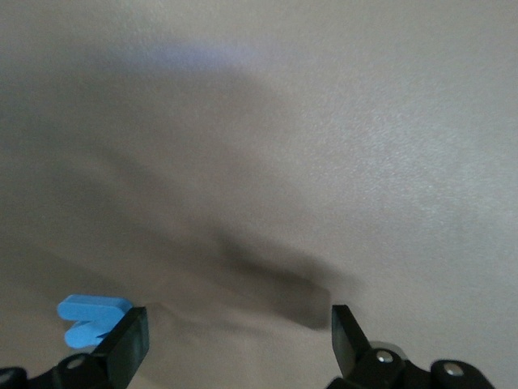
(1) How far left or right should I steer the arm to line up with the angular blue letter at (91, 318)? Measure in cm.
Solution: Just about 7 cm to the left.
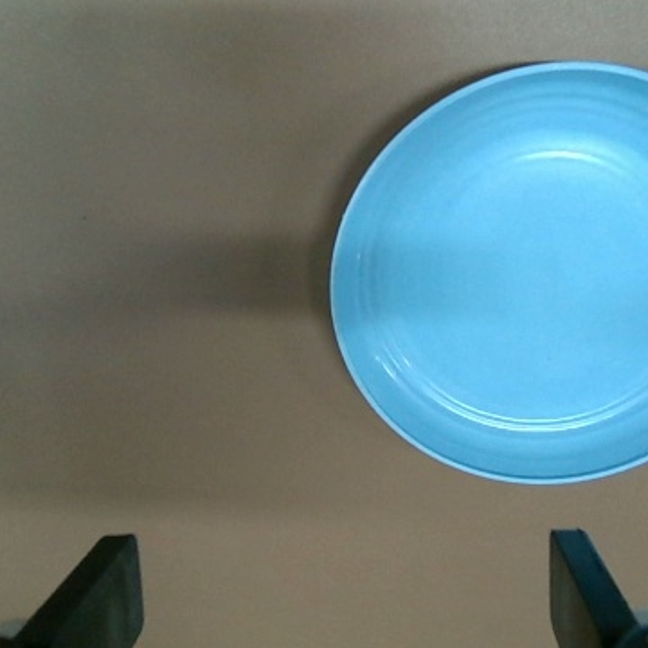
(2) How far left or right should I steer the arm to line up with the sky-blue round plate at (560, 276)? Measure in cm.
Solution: Just about 9 cm to the right.
